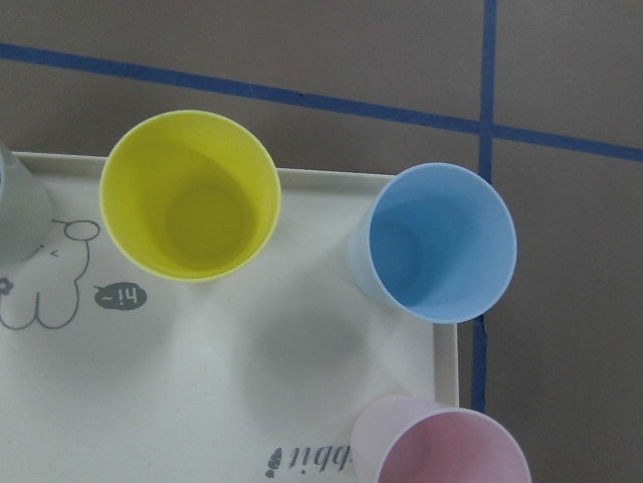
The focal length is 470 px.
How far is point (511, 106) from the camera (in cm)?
33.5
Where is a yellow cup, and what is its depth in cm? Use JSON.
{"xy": [191, 190], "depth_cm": 27.9}
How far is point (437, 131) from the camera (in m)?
0.322
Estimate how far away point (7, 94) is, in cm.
27.4
